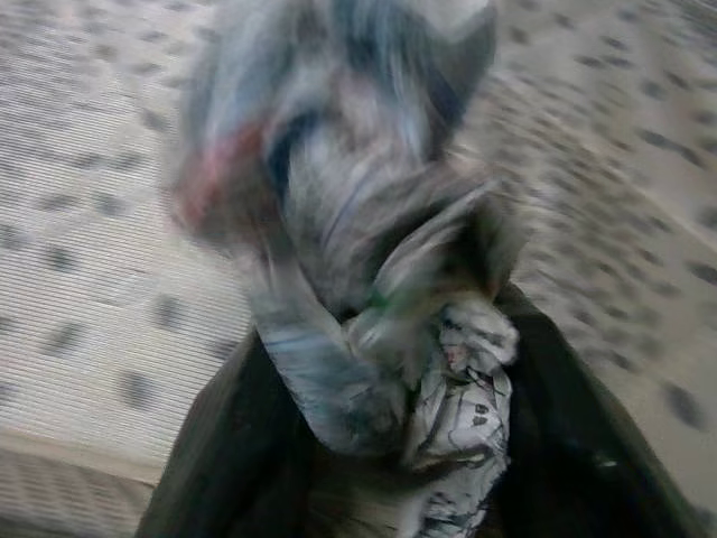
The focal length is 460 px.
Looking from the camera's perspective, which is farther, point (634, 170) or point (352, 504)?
point (634, 170)

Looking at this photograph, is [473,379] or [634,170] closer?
[473,379]

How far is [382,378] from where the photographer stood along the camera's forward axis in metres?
0.062

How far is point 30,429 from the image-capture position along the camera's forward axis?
0.271 feet

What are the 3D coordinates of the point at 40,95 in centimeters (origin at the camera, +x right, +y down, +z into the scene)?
(-8.4, -4.5, 12.1)

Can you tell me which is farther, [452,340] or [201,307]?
[201,307]

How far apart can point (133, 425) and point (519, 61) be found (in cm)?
13.3

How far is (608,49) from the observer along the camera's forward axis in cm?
13.9

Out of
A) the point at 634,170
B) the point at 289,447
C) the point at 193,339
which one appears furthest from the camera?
the point at 634,170

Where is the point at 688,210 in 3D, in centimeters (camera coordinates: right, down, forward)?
(8.1, -1.4, 11.1)

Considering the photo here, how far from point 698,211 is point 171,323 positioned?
124 mm

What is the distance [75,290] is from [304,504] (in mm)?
66

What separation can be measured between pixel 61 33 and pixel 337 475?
0.475 ft

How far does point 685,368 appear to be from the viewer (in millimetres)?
86

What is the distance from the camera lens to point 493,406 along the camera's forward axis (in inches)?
2.62

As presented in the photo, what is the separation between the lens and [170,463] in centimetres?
6.6

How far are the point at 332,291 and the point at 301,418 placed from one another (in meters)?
0.018

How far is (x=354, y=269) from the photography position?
0.062 meters

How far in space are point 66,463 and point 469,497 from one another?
0.225 ft

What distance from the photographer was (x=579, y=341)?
0.259 ft

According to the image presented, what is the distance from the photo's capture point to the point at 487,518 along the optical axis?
6.6cm

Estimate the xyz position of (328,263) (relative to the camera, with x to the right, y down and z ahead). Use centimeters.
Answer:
(-0.4, 0.0, 6.3)

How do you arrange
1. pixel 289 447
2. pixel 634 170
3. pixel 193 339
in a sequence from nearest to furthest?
1. pixel 289 447
2. pixel 193 339
3. pixel 634 170
